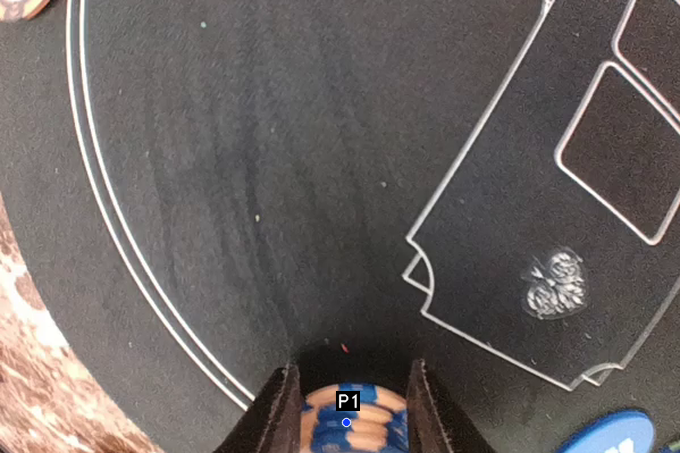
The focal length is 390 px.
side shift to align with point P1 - 0.002 metres to the left.
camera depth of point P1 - 0.089 metres.
